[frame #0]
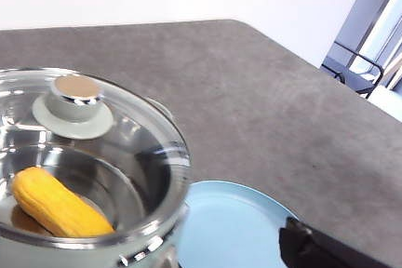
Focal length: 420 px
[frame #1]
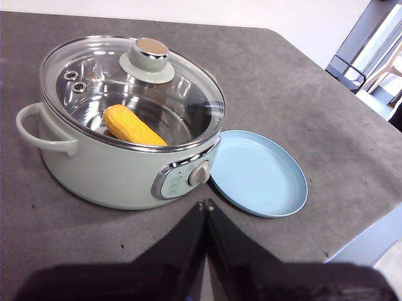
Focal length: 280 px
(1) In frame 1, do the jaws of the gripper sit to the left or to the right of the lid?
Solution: right
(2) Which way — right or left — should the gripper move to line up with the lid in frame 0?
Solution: left
